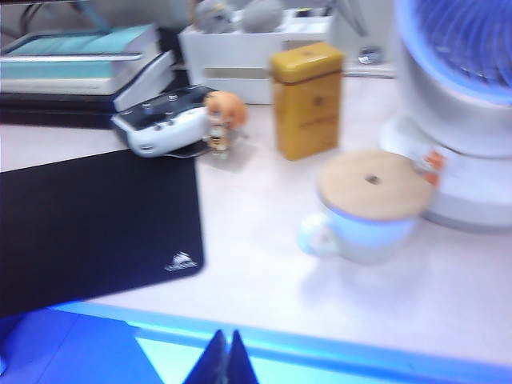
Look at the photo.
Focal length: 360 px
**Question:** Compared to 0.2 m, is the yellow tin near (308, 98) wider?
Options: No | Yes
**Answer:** No

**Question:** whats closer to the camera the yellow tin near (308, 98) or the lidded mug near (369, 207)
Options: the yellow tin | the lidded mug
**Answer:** the lidded mug

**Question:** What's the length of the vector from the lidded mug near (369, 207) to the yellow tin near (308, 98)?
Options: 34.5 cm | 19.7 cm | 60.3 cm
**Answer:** 19.7 cm

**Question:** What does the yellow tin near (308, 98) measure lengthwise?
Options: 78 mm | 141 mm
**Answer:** 141 mm

